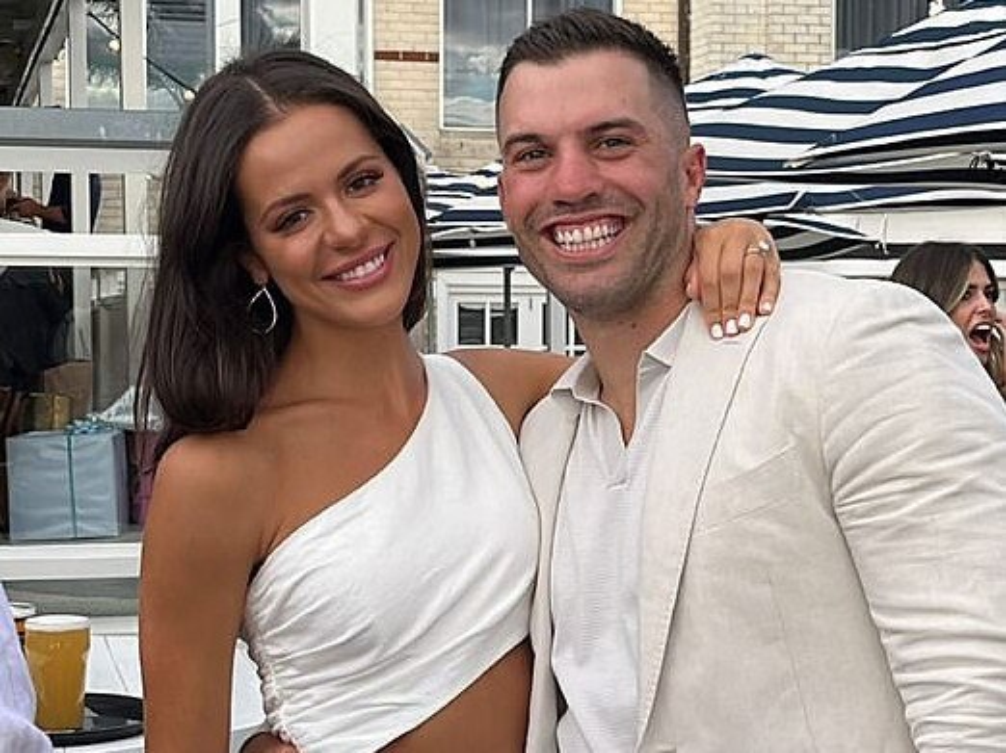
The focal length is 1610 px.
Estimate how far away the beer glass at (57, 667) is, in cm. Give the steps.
Edge pixels: (57, 614), (57, 733)
Physical size ~ 21.8 cm
Size in pixels = 733 - 614 = 119 px
Distance from the camera = focal length * physical size / size in pixels = 1610 * 21.8 / 119 = 294.9 cm
